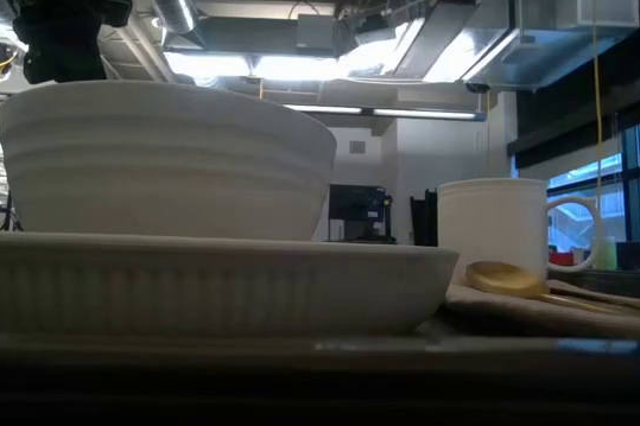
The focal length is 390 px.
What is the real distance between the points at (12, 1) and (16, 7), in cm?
0.8
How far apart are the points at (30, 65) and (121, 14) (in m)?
0.108
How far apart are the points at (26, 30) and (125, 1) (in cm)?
9.6
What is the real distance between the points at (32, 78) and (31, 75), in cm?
0.8
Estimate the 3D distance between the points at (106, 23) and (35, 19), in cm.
7.3
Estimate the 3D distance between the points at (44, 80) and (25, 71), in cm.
2.3
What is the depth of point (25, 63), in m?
0.399
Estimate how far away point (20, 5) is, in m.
0.336
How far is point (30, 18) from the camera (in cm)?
36.2
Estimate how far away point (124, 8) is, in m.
0.408
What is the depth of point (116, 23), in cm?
42.7
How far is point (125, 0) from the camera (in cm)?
39.2
